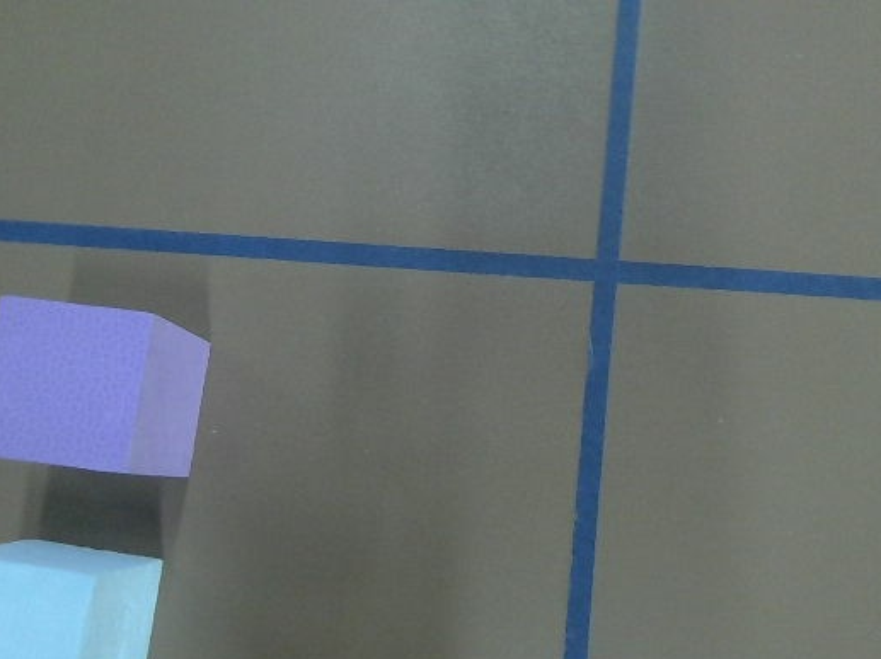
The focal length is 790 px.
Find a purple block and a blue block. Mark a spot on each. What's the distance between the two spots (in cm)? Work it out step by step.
Purple block: pixel (89, 387), depth ≈ 29.0 cm
Blue block: pixel (40, 634), depth ≈ 28.0 cm
Difference in the image plane ≈ 9.0 cm
Depth difference = 29.0 − 28.0 = 1.0 cm
Straight-line distance = √(difference in the image plane² + depth difference²) = √(9.0² + 1.0²) = 9.1 cm
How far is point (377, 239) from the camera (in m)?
0.353
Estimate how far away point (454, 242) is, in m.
0.352
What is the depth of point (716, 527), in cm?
33.6
